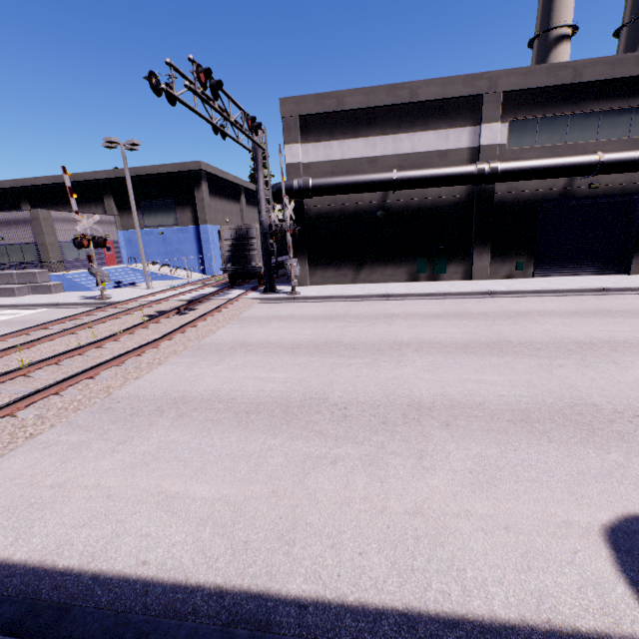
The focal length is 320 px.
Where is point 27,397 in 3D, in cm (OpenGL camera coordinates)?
(-613, -164, -670)

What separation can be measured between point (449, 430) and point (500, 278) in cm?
1706

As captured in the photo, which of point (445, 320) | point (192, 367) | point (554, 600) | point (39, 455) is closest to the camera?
point (554, 600)

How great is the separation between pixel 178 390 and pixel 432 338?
7400mm

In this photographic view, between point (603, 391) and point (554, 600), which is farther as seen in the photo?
point (603, 391)

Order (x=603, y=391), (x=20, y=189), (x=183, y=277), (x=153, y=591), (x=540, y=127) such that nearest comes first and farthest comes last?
1. (x=153, y=591)
2. (x=603, y=391)
3. (x=540, y=127)
4. (x=183, y=277)
5. (x=20, y=189)

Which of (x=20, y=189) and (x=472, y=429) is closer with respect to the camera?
(x=472, y=429)

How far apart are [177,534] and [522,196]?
71.1 ft

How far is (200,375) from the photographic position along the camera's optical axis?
26.9 feet

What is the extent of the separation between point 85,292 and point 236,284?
11961 mm

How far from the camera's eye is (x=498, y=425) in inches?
214

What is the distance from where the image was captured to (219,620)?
9.33 ft

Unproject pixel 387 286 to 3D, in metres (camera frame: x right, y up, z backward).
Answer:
(4.11, 2.01, -19.19)

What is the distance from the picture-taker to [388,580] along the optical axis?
3.10m

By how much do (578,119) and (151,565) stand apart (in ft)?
80.2

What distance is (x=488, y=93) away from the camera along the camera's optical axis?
16922mm

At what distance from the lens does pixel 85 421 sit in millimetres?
6293

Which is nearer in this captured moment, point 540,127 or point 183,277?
point 540,127

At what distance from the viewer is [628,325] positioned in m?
10.2

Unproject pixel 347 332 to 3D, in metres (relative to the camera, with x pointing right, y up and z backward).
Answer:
(0.99, -0.47, -11.16)

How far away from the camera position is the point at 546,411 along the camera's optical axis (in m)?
5.76

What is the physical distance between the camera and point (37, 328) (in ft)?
43.3

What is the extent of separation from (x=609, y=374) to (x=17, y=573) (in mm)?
10337
